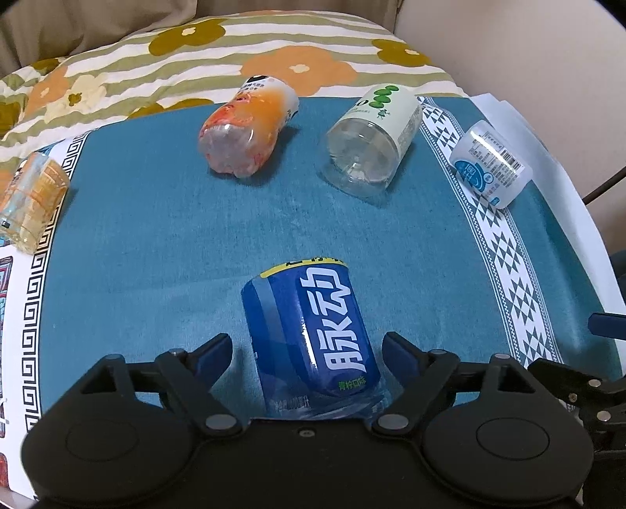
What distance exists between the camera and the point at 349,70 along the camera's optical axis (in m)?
0.626

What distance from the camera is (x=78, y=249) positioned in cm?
19.5

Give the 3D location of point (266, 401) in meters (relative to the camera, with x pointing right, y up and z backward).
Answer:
(-0.020, -0.064, -0.134)

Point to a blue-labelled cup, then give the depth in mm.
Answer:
[309,333], 127 mm

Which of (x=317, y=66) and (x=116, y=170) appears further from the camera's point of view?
(x=317, y=66)

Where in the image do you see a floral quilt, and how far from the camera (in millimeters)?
(196, 51), 623 millimeters

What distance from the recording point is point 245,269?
0.666 feet

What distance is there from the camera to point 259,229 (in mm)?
217

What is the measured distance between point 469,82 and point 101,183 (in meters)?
1.071

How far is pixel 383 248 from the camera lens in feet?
0.723

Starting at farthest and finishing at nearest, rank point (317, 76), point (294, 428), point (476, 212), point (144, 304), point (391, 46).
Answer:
point (391, 46), point (317, 76), point (476, 212), point (144, 304), point (294, 428)

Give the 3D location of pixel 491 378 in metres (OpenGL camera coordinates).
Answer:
(0.059, -0.034, -0.075)

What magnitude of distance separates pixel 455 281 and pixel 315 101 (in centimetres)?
23.9

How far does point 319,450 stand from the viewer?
0.174 feet

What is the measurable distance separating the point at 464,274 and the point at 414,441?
199 mm

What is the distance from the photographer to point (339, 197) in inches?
9.26

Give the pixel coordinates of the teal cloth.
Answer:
[157, 235]

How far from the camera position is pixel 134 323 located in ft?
0.587

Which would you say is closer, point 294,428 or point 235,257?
point 294,428

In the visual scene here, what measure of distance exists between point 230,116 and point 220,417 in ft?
0.640
